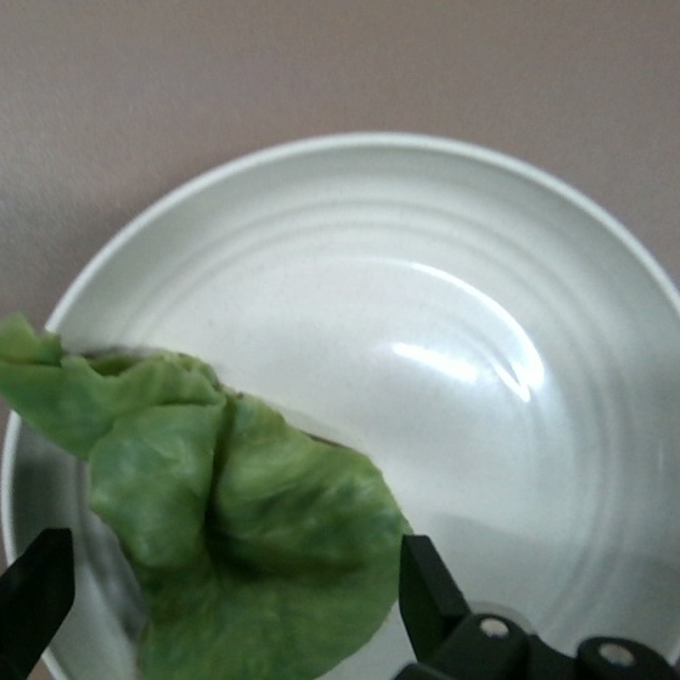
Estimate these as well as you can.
(1) Side of the beige plate near (527, 287) with respect to the end effector: left or right?
Options: left | right
Solution: right
(2) In the wrist view, how should the gripper be shifted to sit in line with the lettuce near (225, 530)? (Unit: millimetres)
Solution: 3 millimeters to the left and 13 millimeters up
(3) vertical gripper-frame offset to the beige plate near (527, 287)?
Options: 80 millimeters down | 80 millimeters up
Solution: 80 millimeters up
(4) Find the depth of the lettuce near (225, 530).
Options: 105 millimeters | 155 millimeters
Solution: 155 millimeters
